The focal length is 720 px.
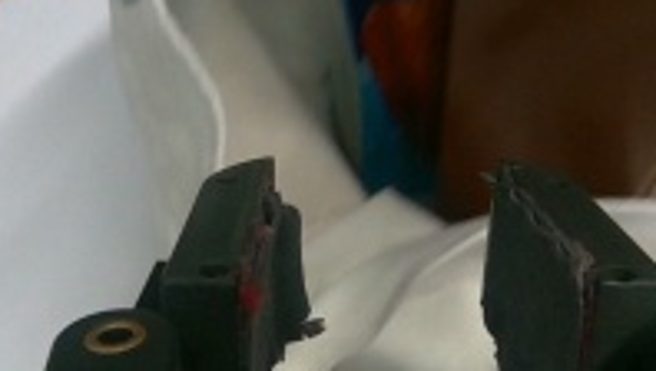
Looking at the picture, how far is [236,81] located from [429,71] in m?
0.05

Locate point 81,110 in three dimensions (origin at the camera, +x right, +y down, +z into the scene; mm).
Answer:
(-97, -29, 283)

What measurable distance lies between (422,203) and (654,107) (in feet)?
0.29

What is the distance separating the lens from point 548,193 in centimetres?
9.6

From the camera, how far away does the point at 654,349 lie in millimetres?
76

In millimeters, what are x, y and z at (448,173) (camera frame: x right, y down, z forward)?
(31, -3, 188)

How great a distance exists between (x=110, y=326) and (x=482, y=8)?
98 mm

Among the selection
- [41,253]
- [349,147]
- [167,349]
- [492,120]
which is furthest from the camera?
[41,253]

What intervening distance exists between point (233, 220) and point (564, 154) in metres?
0.09

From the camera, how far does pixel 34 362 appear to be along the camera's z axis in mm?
228

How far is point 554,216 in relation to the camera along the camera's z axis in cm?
8.9

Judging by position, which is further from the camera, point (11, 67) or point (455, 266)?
point (11, 67)

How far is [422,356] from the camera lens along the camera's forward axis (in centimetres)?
14.7

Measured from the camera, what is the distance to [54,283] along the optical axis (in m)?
0.24

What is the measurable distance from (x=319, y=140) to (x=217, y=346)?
11.1 cm

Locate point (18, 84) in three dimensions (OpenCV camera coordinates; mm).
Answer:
(-126, -41, 291)

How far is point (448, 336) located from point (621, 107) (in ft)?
0.18

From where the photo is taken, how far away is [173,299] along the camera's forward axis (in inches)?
2.95

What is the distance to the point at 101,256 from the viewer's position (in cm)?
24.7

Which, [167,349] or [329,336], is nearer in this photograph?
[167,349]

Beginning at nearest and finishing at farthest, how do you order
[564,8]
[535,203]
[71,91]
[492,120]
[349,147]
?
[535,203] < [564,8] < [492,120] < [349,147] < [71,91]

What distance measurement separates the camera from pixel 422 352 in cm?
14.7

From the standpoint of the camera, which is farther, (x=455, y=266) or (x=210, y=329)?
(x=455, y=266)
